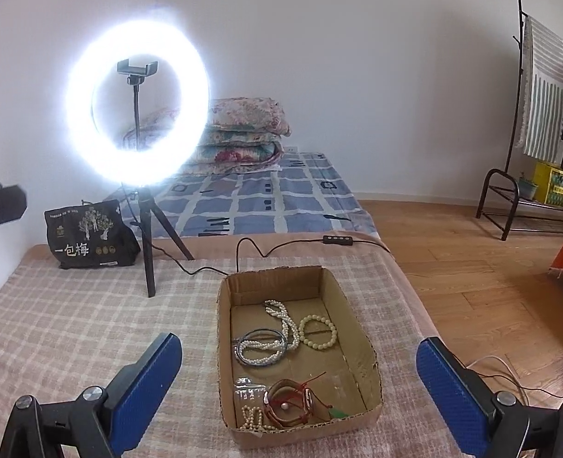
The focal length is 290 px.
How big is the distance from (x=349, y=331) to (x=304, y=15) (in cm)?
165.7

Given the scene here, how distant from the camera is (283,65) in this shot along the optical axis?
4.731 ft

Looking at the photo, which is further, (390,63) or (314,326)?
(390,63)

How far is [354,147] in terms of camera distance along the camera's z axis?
167.5cm

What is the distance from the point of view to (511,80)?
53.35 inches

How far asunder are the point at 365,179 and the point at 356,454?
1706mm

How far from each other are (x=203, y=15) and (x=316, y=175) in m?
1.192

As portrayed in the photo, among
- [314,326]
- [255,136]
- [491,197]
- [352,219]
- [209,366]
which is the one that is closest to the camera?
[209,366]

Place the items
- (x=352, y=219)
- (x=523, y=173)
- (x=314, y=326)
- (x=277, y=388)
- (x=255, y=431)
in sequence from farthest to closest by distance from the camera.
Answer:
(x=523, y=173) > (x=352, y=219) > (x=314, y=326) > (x=277, y=388) > (x=255, y=431)

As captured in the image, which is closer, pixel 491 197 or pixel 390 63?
pixel 390 63

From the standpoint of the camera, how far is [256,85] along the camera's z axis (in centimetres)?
149.4

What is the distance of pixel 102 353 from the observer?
0.350m

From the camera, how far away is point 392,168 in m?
1.734

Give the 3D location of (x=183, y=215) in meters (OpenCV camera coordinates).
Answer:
(-0.304, -0.046, 0.844)

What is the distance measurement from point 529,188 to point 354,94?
129.9 cm

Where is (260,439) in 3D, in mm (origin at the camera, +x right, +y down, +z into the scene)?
(-24, 206, 224)

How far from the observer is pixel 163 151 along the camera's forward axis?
42.6 centimetres

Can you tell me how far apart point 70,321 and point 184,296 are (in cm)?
24.0

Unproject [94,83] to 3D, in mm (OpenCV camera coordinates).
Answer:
(-317, -252, 360)

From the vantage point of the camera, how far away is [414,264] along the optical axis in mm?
1159

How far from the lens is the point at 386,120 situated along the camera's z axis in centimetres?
158.8

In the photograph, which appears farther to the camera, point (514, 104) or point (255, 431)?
point (514, 104)

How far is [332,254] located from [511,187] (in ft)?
6.072
